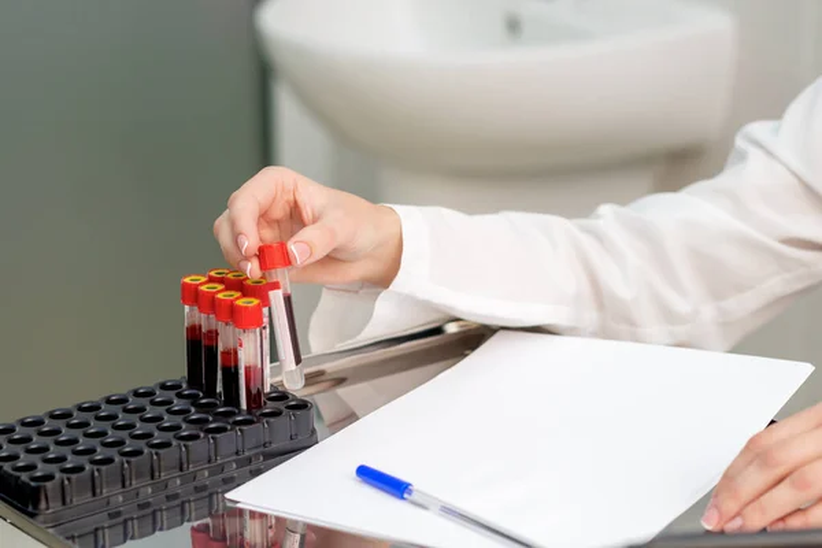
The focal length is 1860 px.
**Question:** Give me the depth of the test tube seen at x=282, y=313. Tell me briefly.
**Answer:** 102.8 centimeters from the camera.

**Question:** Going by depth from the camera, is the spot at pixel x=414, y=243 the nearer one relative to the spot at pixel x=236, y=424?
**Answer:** Nope

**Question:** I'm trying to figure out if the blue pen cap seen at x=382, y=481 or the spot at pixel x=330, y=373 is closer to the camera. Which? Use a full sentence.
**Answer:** The blue pen cap seen at x=382, y=481 is nearer the lens.

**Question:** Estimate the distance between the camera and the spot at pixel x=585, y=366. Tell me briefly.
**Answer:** Around 109.4 centimeters.

